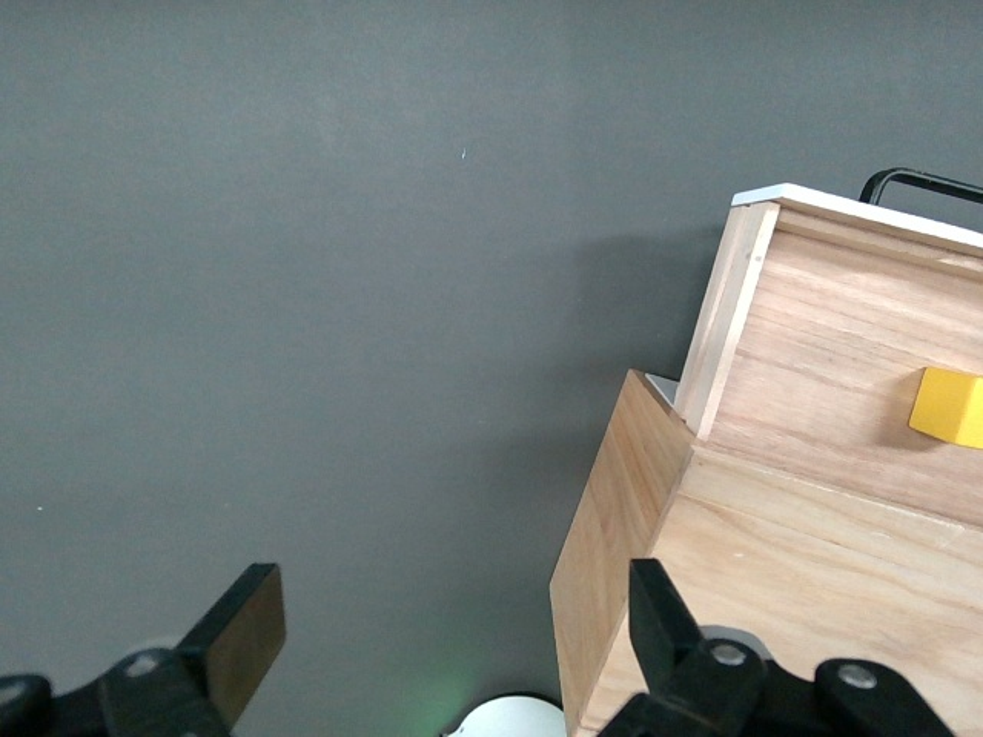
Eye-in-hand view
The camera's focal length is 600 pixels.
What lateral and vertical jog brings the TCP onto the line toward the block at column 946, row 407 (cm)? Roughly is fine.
right by 33, up by 2
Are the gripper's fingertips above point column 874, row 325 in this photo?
no
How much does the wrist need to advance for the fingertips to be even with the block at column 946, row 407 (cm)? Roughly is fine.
26
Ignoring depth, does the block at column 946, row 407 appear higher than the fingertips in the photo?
yes
